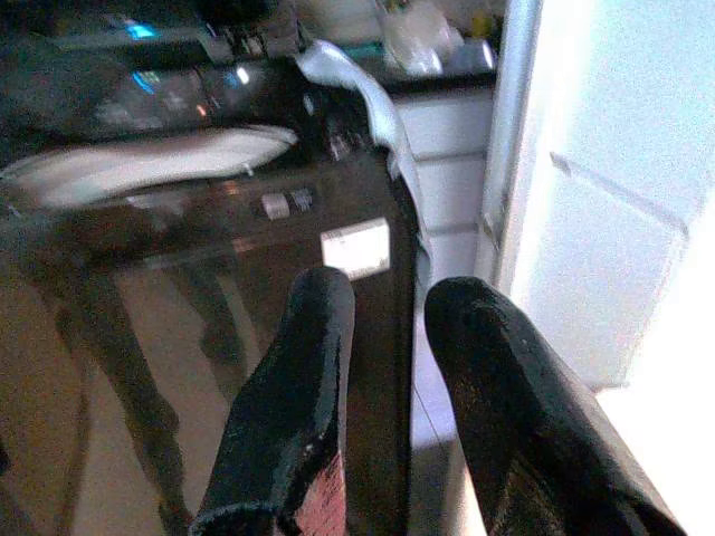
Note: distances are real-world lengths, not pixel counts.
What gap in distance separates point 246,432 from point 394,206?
1.151 ft

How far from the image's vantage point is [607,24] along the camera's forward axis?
259mm

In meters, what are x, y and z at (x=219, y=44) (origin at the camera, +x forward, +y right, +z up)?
(0.664, -0.202, 0.323)

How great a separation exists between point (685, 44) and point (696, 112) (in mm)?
34

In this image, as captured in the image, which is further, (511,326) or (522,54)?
(522,54)

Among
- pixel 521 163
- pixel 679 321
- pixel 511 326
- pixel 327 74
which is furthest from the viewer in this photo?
pixel 327 74

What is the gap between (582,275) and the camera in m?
0.305

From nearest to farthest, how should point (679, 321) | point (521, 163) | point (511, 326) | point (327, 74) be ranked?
point (511, 326), point (679, 321), point (521, 163), point (327, 74)

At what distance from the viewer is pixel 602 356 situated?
0.298 m

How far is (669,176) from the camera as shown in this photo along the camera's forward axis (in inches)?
9.21

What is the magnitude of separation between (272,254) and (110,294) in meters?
0.140

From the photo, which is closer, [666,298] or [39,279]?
[666,298]

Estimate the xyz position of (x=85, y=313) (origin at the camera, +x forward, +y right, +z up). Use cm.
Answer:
(38.9, -23.3, -4.3)

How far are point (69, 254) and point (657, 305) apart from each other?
411 millimetres

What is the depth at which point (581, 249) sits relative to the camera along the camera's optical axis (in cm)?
30.3

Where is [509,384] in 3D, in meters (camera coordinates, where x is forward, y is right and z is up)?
(0.067, 0.023, -0.018)

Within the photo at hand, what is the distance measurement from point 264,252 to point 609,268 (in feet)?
0.864

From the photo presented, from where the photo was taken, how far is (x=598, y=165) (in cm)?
28.0

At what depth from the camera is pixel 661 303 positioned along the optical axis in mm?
249

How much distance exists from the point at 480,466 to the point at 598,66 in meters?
0.275

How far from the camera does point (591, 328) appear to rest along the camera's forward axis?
303 mm

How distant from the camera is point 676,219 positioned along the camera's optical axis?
0.234 m

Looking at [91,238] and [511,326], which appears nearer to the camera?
[511,326]
